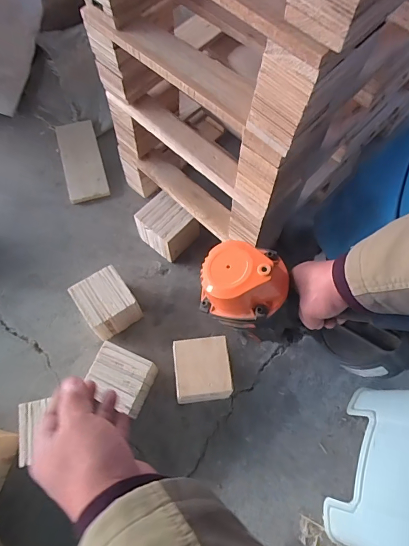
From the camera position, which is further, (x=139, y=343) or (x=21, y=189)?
(x=21, y=189)

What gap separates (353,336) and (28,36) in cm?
94.8

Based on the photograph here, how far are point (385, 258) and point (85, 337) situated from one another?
574 mm

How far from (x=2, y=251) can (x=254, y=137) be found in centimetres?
63.4

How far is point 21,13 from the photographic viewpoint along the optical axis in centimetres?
85.2

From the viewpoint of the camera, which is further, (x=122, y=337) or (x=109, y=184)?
(x=109, y=184)

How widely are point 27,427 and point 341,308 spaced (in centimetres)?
50.5

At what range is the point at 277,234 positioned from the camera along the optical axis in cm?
76.3

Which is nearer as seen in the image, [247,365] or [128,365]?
[128,365]

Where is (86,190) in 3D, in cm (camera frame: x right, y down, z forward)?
(-27.1, -18.9, 86.2)

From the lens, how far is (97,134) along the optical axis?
3.072 ft

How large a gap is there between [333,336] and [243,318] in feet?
0.533

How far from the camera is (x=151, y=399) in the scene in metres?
0.687

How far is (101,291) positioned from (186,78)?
0.382m

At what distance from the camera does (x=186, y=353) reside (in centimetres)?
64.1

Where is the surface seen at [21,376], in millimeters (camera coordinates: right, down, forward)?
(-348, 196, 717)

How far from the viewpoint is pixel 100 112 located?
94.0 cm

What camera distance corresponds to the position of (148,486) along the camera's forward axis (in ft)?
0.849

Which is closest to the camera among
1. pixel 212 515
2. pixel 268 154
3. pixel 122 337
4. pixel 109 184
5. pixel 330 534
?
pixel 212 515

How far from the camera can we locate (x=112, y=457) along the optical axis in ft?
0.910

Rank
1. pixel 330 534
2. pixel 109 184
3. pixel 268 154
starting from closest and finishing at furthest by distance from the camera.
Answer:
pixel 268 154
pixel 330 534
pixel 109 184

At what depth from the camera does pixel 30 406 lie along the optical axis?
610 millimetres

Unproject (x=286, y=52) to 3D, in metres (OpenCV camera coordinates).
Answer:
(0.072, -0.194, 0.331)
